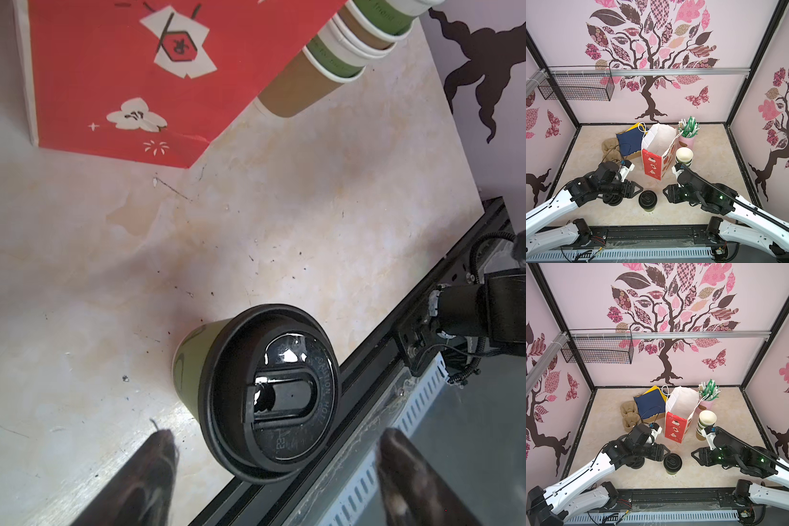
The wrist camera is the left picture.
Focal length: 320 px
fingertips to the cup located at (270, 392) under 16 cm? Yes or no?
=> yes
